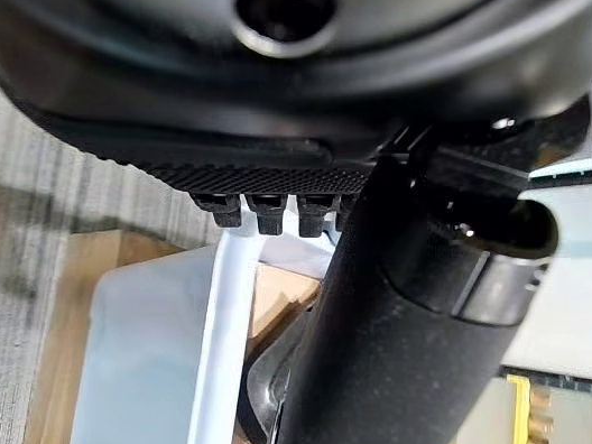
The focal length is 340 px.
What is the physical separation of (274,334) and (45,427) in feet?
1.309

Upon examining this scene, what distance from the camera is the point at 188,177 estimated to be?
0.095 m

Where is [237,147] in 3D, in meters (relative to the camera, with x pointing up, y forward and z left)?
(0.013, 0.063, 0.011)

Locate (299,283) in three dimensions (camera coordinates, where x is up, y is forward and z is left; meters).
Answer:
(-0.076, 0.410, -0.004)

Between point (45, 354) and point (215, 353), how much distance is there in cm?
43.2

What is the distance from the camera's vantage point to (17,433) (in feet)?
1.578

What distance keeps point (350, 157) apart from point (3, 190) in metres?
0.617

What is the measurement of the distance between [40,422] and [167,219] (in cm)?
39.0

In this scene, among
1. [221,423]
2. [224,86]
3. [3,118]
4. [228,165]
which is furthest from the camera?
[3,118]

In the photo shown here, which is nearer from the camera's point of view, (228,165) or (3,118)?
(228,165)

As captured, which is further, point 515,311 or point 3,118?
point 3,118

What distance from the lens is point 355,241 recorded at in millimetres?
71

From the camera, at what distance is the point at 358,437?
0.073 m

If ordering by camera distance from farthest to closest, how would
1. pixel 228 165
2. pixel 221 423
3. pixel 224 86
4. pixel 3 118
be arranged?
pixel 3 118
pixel 221 423
pixel 228 165
pixel 224 86

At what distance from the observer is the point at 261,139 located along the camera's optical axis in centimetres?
6.1

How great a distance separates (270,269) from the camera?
390 millimetres

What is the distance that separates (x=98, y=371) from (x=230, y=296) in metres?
0.264

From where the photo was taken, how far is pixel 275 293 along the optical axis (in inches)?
15.16

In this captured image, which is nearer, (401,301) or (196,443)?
(401,301)

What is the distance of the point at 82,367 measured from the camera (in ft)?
1.493

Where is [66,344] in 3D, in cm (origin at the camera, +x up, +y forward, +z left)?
(-18.2, 49.0, 33.9)

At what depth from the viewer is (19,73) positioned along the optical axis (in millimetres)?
53

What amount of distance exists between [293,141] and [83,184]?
635mm
